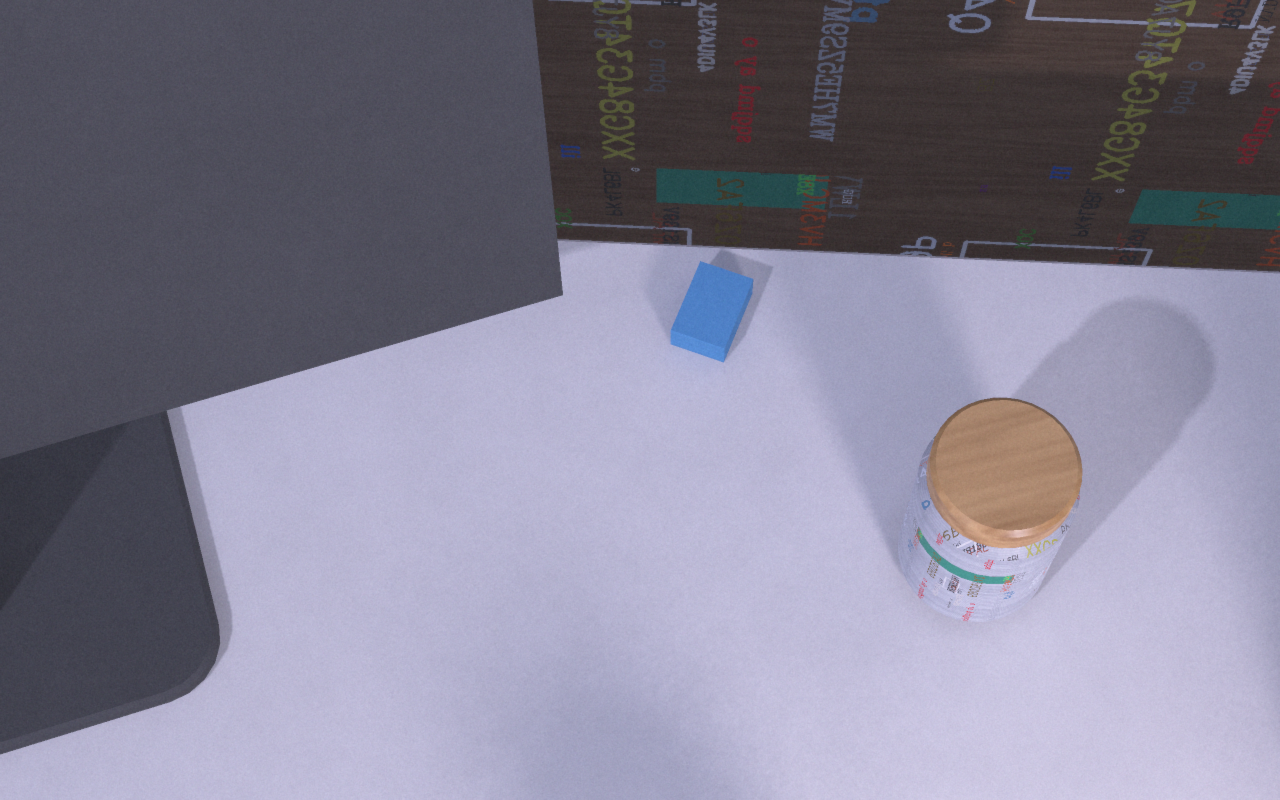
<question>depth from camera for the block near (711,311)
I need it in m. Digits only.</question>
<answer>0.845</answer>
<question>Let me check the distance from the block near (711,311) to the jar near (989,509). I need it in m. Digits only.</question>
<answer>0.178</answer>
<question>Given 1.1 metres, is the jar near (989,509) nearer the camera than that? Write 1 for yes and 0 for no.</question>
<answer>1</answer>
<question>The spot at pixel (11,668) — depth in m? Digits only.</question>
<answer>0.787</answer>
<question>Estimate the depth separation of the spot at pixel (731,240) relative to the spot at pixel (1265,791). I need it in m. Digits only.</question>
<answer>0.728</answer>
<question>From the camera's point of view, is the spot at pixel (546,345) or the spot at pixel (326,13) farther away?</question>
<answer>spot at pixel (546,345)</answer>
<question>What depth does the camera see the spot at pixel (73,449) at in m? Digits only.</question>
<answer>0.827</answer>
